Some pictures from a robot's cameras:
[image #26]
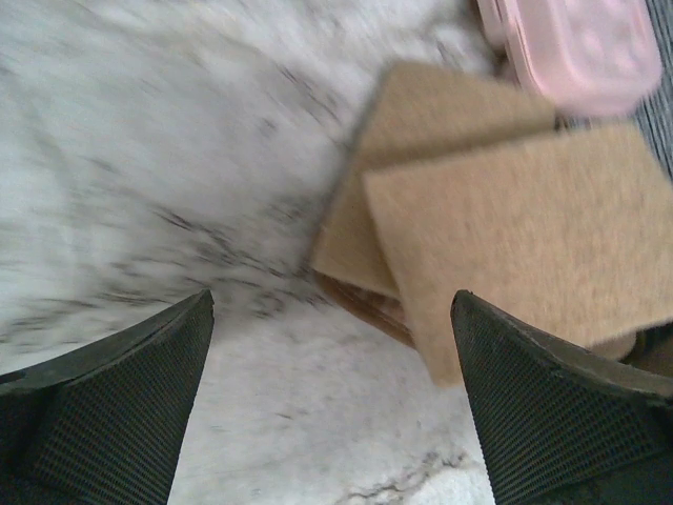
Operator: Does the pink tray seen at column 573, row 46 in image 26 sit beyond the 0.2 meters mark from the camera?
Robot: Yes
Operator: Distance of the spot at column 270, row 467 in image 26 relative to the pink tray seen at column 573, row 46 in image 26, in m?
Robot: 0.28
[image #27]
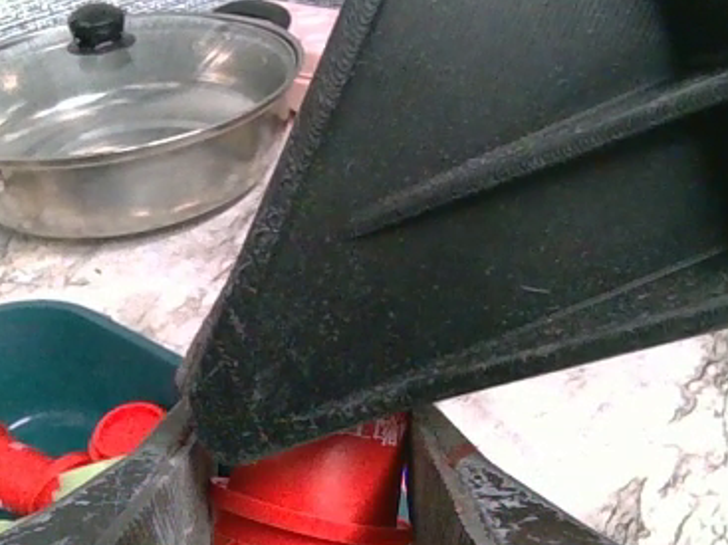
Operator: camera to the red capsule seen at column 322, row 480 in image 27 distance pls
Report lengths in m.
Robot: 0.12
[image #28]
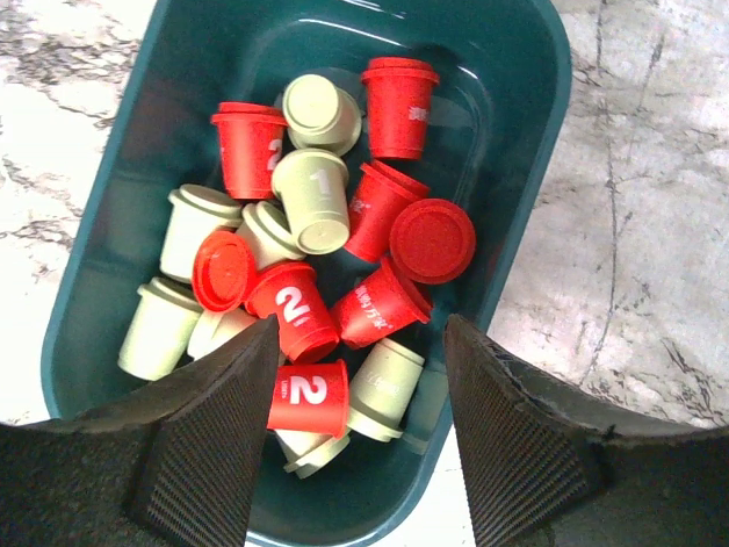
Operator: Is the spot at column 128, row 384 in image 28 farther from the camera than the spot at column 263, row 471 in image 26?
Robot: Yes
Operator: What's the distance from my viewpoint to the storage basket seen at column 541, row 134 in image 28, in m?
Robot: 0.17
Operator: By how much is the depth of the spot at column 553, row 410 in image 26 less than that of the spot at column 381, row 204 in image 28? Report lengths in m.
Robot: 0.13
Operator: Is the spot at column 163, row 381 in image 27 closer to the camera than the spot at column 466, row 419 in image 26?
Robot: No
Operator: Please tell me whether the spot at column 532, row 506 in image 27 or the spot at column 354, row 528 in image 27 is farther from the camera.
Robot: spot at column 354, row 528 in image 27
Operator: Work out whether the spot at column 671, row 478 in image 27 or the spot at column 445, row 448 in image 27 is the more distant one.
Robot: spot at column 671, row 478 in image 27
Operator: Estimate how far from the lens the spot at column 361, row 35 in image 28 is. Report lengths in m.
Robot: 0.23
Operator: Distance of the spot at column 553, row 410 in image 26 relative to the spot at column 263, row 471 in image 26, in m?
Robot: 0.15
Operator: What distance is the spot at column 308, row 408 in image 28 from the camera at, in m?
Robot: 0.19
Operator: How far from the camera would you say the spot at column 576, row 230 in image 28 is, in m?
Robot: 0.23
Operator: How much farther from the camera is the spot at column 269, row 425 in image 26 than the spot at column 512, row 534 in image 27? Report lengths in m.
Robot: 0.11
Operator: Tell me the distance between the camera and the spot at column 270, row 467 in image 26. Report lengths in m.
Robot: 0.19
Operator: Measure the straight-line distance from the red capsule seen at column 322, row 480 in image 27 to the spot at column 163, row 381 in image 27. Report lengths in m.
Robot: 0.21
